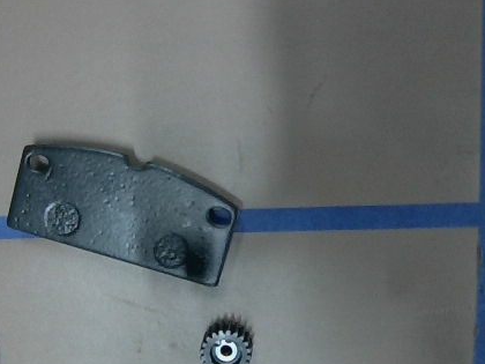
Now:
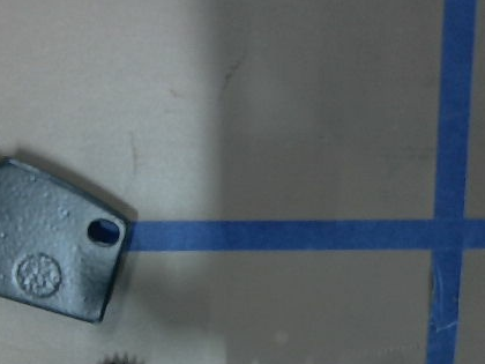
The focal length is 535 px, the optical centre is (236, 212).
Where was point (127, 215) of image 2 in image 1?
[236, 204]
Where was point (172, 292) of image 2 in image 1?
[269, 264]
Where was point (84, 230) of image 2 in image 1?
[205, 215]
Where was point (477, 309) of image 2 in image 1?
out of view
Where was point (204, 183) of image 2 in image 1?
[294, 178]
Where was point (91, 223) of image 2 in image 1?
[210, 210]
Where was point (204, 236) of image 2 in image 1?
[294, 219]
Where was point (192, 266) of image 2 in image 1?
[285, 243]
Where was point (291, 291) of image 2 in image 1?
[364, 262]
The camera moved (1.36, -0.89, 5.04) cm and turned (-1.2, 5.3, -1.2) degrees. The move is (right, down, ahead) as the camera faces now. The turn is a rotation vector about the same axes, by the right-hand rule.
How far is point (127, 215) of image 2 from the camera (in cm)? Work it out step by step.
Match in image 1: (236, 204)
Lens distortion: small
Without the rotation = (236, 204) rotated by (1.2, -5.3, 1.2) degrees = (187, 192)
Shift in x = 187 - 127 = 60 px
Pixels from centre = 187 - 236 = -49 px
Depth = (focal length * move right - pixels from centre * move ahead) / shift = (535 * 1.36 - (-49) * 5.04) / 60 = (727.6 - (-246.96)) / 60 = 974.56 / 60 = 16.2 cm
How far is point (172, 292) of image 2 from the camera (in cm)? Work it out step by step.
Match in image 1: (269, 264)
Lens distortion: small
Without the rotation = (269, 264) rotated by (1.2, -5.3, 1.2) degrees = (218, 253)
Shift in x = 218 - 172 = 46 px
Pixels from centre = 218 - 236 = -18 px
Depth = (focal length * move right - pixels from centre * move ahead) / shift = (535 * 1.36 - (-18) * 5.04) / 46 = (727.6 - (-90.72)) / 46 = 818.32 / 46 = 17.8 cm
